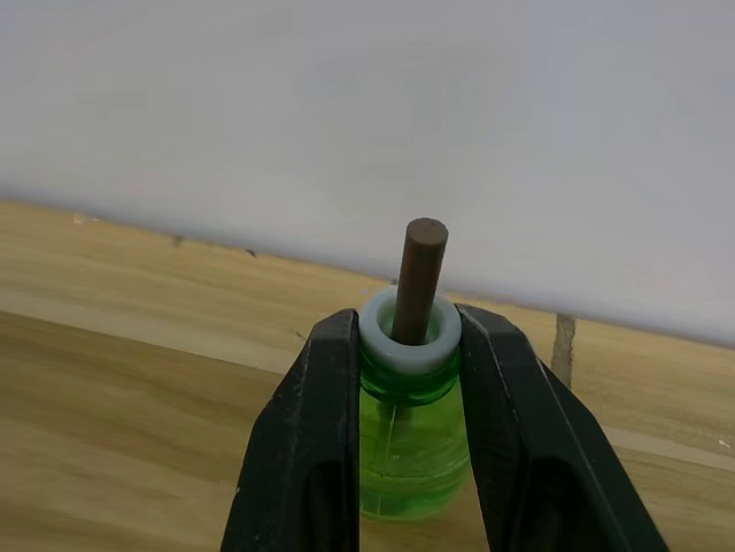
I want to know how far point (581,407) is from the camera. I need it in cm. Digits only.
6.6
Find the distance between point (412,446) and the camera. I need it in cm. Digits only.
10.1
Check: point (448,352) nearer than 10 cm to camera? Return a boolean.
true
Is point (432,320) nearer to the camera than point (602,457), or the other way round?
point (602,457)
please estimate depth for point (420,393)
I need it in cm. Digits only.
8.9
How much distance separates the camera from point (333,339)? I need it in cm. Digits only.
8.0
